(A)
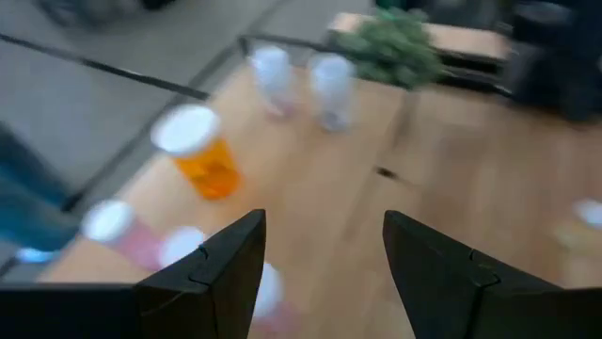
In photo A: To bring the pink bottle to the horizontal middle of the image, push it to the right.
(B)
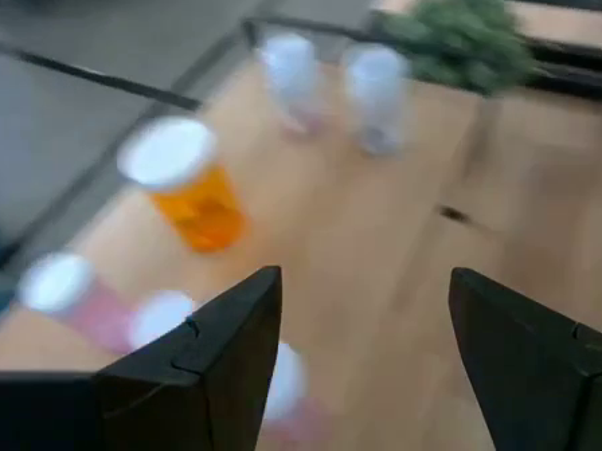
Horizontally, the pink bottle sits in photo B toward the left.
